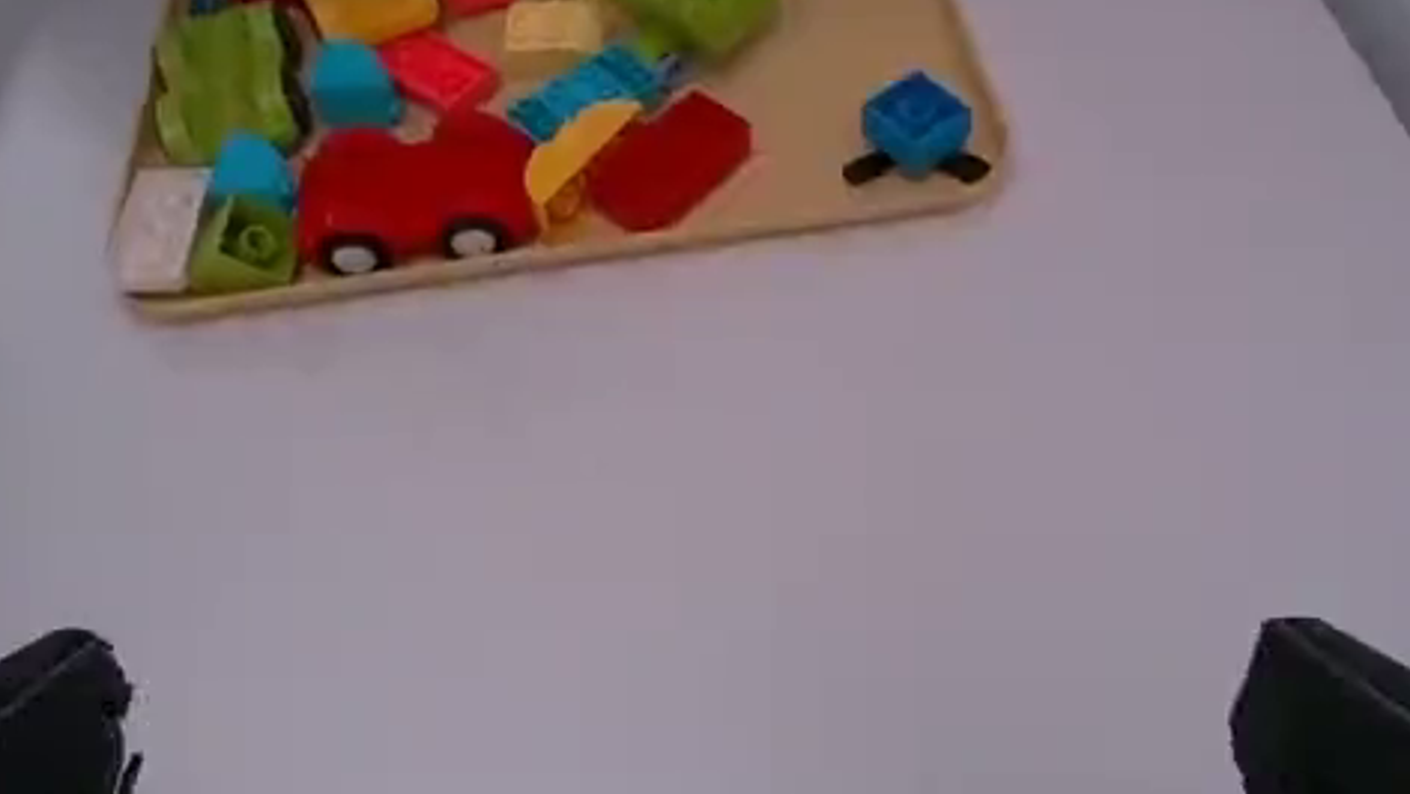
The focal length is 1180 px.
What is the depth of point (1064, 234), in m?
0.467
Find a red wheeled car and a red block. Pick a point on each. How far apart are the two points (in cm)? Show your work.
Red wheeled car: at (386, 201), depth ≈ 46.3 cm
Red block: at (670, 159), depth ≈ 47.6 cm
Difference across the image ≈ 11.3 cm
Depth difference = 47.6 - 46.3 = 1.3 cm
Total distance = sqrt(difference across the image^2 + depth difference^2) = sqrt(11.3^2 + 1.3^2) = 11.4 cm
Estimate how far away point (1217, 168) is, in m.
0.482
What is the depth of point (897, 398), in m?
0.426
